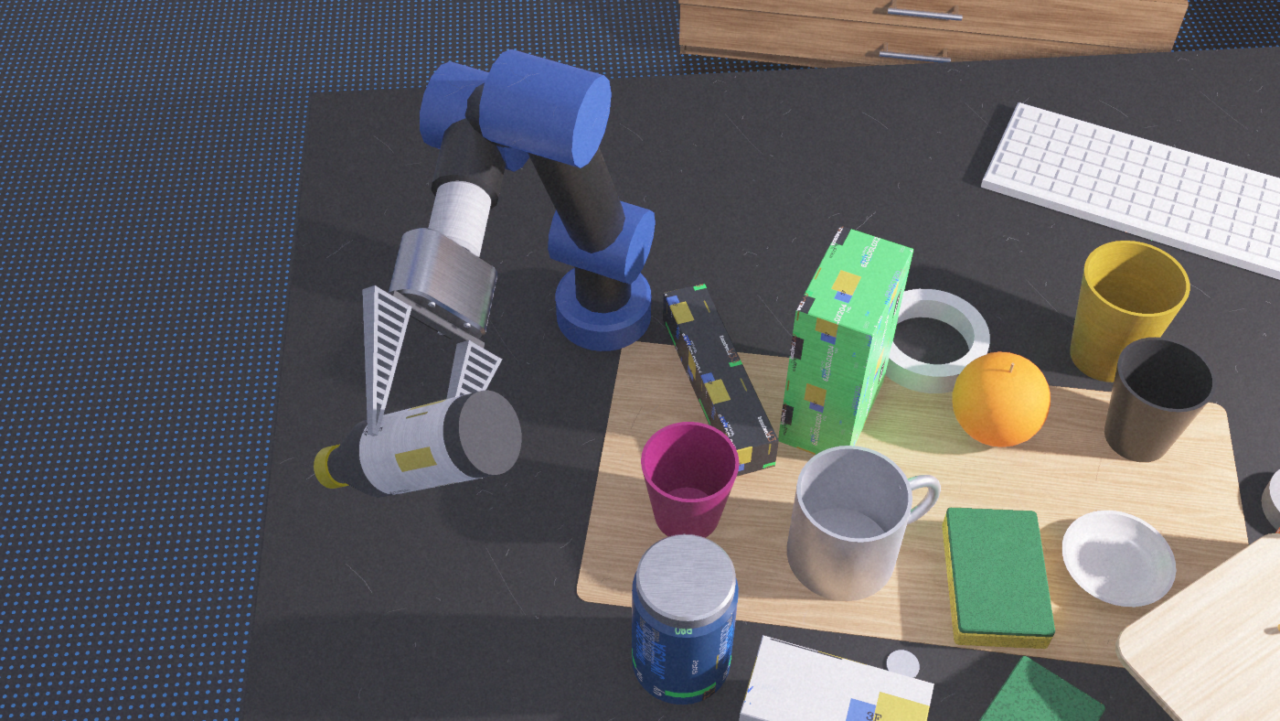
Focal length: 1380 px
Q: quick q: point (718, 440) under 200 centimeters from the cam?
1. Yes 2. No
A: 1
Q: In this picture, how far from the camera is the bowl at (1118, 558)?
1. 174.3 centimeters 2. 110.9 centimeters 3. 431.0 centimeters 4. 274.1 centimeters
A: 2
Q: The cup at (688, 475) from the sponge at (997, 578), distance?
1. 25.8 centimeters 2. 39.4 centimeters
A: 1
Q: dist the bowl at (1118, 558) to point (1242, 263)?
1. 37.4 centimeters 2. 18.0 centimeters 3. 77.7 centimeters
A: 1
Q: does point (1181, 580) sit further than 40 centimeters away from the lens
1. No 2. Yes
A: 2
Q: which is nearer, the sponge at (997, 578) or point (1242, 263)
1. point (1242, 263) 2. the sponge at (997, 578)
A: 2
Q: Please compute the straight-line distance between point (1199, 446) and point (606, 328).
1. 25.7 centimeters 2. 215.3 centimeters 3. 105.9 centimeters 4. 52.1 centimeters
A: 4
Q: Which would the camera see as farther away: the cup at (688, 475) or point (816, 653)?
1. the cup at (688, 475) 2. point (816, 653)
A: 1
